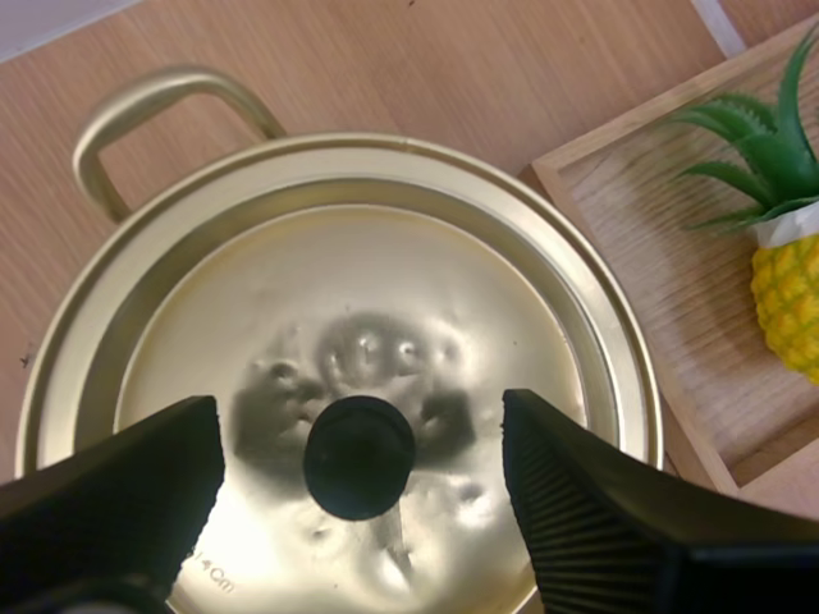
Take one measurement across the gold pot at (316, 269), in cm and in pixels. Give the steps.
True span ≈ 16.7 cm
Edges: (58, 313), (660, 434)
Span in the image = √((660 - 58)² + (434 - 313)²) = 614 px
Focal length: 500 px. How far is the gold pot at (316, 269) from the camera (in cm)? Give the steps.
Depth = focal length · true span / span in the image = 500 · 16.7 / 614 = 13.6 cm
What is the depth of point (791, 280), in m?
0.178
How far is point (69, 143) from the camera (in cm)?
20.8
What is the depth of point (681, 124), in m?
0.222
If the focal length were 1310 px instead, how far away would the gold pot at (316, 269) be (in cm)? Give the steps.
Depth = focal length · true span / span in the image = 1310 · 16.7 / 614 = 35.6 cm
